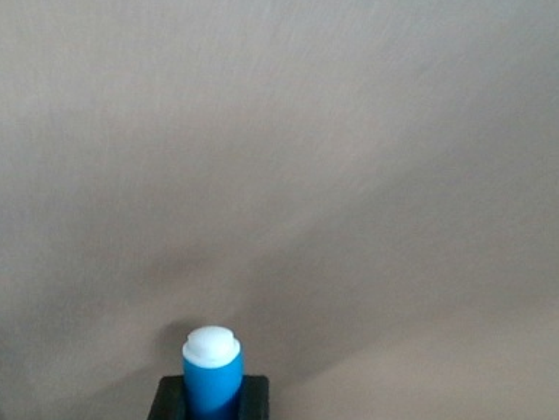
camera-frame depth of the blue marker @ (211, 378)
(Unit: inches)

5.6 inches

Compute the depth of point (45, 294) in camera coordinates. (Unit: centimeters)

16.3 centimeters

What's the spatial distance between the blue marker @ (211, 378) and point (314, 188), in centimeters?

6.2 centimeters

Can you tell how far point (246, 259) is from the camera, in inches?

6.7 inches

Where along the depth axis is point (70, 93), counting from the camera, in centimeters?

15.1 centimeters

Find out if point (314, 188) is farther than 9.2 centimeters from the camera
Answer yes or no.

yes

